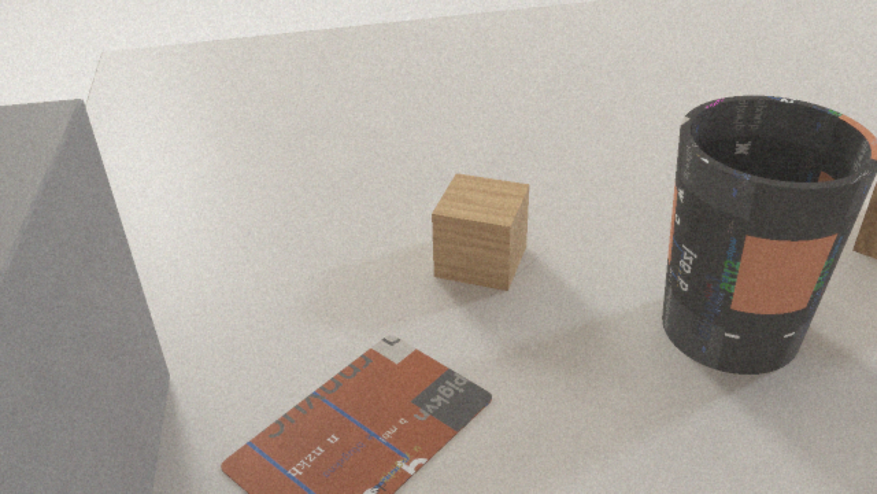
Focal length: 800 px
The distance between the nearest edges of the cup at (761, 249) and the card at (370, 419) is 3.1 in.
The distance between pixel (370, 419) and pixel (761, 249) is 5.8 in.
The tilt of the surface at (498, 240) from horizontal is 90 deg.
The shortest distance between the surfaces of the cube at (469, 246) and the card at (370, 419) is 1.6 in.
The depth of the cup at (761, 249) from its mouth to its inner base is 3.3 in.
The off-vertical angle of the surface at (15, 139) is 90 deg.
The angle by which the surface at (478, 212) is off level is 0 deg.
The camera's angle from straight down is 54 deg.
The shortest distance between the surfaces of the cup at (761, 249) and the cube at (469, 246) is 2.5 in.
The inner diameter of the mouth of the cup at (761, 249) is 2.3 in.
